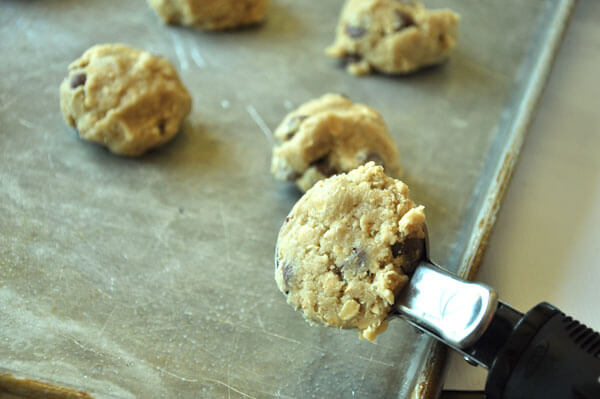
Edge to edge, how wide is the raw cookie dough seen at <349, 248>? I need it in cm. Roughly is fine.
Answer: The raw cookie dough seen at <349, 248>: about 4 cm.
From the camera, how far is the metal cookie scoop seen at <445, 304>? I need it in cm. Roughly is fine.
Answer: Around 23 cm.
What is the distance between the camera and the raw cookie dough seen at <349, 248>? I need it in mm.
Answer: 256 mm from the camera.
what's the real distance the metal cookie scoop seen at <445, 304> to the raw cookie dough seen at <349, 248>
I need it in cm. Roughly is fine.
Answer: I'd say 3 cm.
